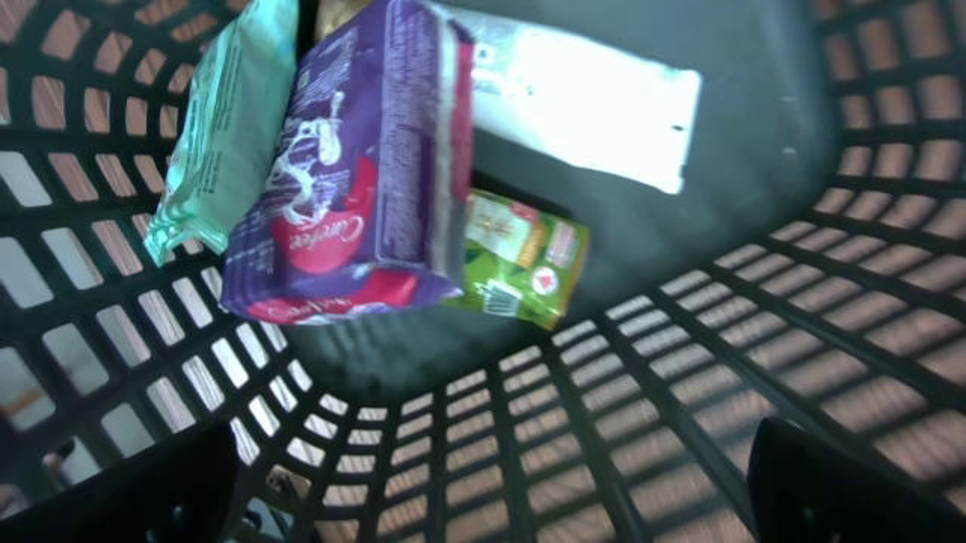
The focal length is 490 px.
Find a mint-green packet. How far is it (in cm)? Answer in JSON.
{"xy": [219, 168], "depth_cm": 19.4}
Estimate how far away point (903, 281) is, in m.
0.207
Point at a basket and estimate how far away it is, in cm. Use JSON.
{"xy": [565, 436], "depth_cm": 22.7}
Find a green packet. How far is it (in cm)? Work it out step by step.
Position in the image: (529, 246)
Endpoints: (506, 316), (532, 209)
Size in pixels = √((532 − 506)² + (316 − 209)²) = 110 px
Actual size ≈ 6.3 cm
Distance = focal length × actual size / size in pixels = 490 × 6.3 / 110 = 28.1 cm
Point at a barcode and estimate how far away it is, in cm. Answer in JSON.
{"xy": [501, 299], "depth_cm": 27.5}
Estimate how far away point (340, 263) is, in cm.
17.6
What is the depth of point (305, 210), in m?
0.194
